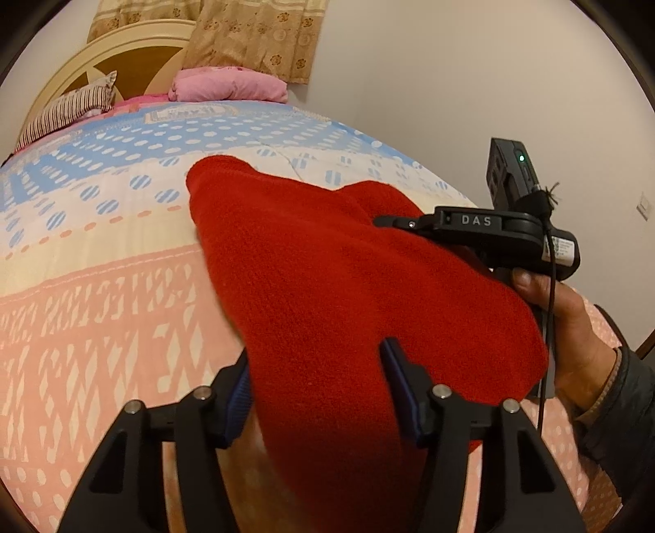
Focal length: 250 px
Query: Is there a pink pillow in view? (Y/N)
Result: Y
Query: Is a red knit garment visible? (Y/N)
Result: Y
